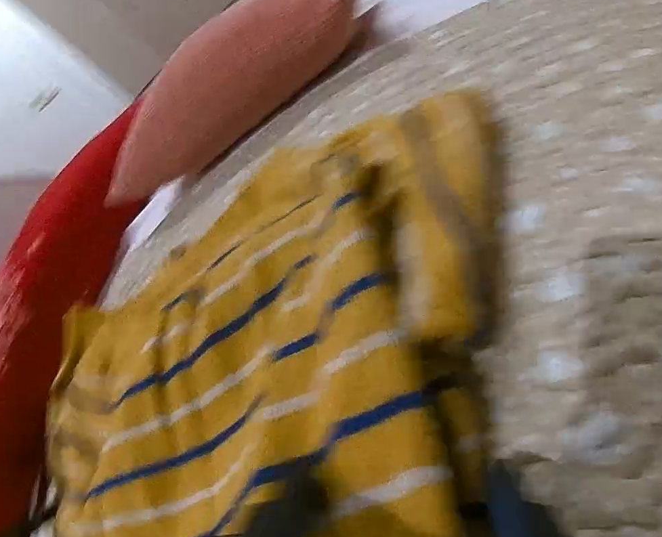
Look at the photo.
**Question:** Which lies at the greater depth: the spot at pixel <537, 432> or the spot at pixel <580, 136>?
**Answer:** spot at pixel <580, 136>

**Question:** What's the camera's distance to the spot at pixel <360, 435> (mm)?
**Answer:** 104

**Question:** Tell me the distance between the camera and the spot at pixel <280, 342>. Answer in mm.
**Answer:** 147

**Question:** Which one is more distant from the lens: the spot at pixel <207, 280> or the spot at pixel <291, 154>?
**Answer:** spot at pixel <291, 154>

